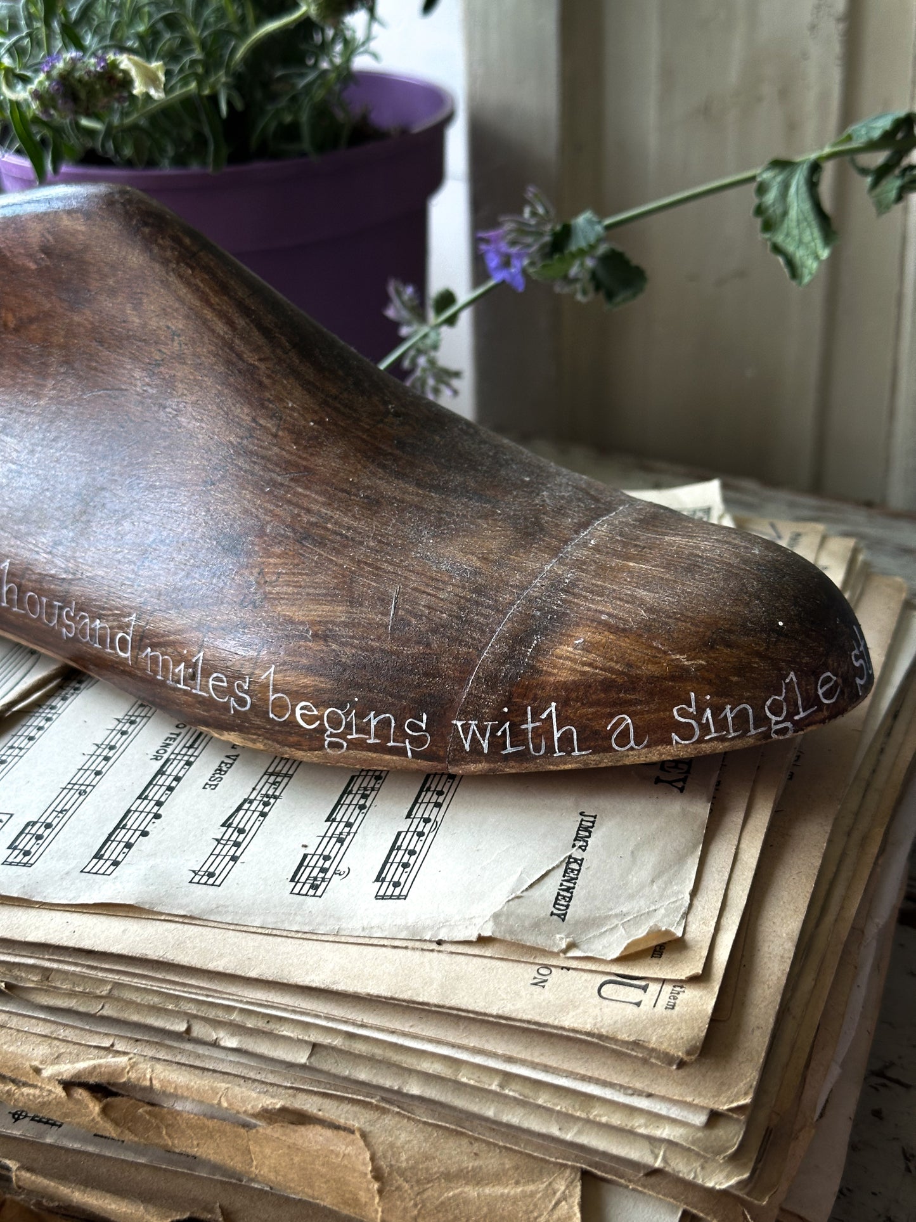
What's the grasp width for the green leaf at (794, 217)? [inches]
0.8 in
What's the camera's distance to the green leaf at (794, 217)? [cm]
58.0 cm
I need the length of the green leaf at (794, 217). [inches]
1.5 in
